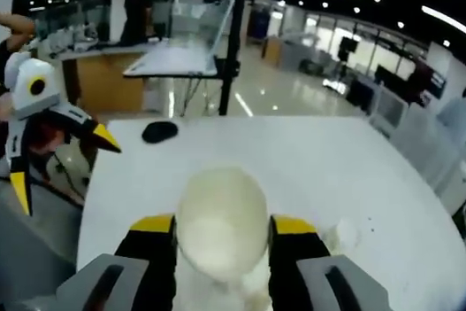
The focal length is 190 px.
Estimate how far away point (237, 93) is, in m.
2.976
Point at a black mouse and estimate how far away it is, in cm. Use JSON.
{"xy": [160, 130], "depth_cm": 47.4}
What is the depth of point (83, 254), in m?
0.194
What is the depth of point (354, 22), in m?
3.434
